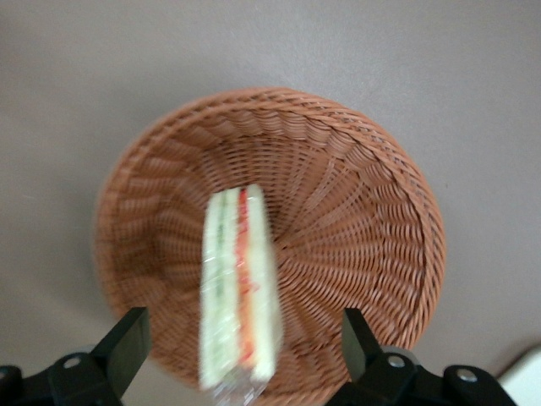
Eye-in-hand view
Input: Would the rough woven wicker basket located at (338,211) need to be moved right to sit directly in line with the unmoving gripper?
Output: no
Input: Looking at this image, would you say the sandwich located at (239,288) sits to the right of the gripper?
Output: no
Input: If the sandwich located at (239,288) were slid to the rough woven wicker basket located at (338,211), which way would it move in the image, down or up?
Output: up
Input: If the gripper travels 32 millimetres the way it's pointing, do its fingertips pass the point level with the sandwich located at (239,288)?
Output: no
